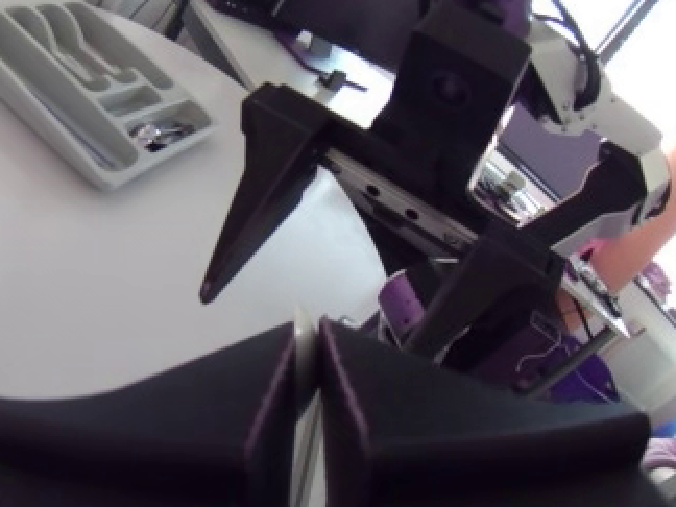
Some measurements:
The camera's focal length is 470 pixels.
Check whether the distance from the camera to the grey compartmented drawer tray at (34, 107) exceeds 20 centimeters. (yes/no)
Yes
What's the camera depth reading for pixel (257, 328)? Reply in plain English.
Pixel (257, 328) lies at roughly 50.6 centimeters from the camera.
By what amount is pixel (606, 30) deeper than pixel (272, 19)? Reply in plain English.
How much farther pixel (606, 30) is than pixel (272, 19) from the camera: 70.8 centimeters.
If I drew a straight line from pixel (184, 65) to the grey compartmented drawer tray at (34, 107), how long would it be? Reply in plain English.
Pixel (184, 65) and the grey compartmented drawer tray at (34, 107) are 46.5 centimeters apart.
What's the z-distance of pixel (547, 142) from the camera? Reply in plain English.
The scene depth at pixel (547, 142) is 198.9 centimeters.
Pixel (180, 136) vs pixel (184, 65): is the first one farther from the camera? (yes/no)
No
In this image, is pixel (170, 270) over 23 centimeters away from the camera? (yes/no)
Yes
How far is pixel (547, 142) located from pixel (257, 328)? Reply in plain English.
The distance from pixel (547, 142) to pixel (257, 328) is 191.1 centimeters.
